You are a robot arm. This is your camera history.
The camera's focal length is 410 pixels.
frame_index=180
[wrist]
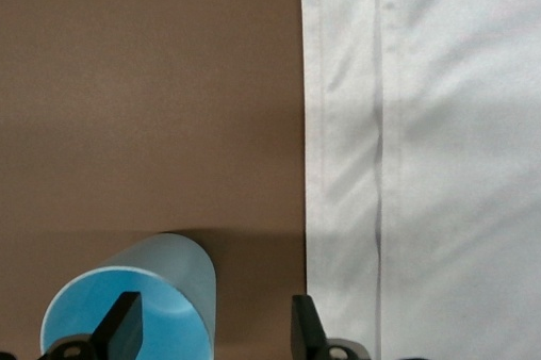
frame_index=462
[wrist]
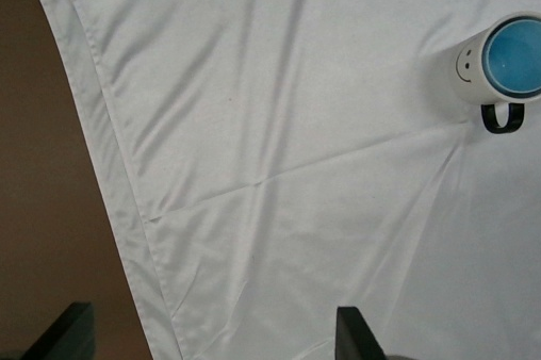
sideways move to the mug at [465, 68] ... 10.4 inches to the right
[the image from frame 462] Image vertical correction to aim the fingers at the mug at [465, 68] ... up
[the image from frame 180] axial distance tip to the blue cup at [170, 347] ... 2.4 inches
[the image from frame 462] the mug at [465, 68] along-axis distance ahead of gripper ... 12.5 inches
